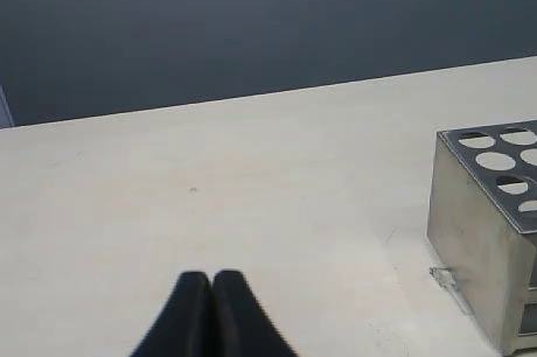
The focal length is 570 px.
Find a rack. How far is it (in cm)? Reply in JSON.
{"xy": [486, 246], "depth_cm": 33.8}
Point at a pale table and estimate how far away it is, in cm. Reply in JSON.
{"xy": [43, 246], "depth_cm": 49.1}
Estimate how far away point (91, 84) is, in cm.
105.0
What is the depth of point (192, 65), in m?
1.040
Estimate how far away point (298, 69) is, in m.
1.047
